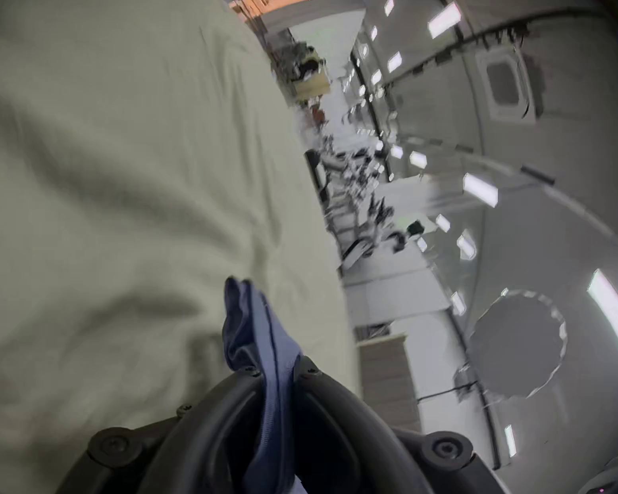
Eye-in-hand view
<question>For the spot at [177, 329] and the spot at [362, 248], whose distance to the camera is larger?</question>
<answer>spot at [362, 248]</answer>
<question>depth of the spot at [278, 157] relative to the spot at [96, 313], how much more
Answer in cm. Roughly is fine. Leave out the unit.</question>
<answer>41</answer>
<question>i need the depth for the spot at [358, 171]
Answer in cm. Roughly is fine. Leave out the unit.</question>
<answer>383</answer>
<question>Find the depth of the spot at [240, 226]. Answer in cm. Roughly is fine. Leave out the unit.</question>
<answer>22</answer>
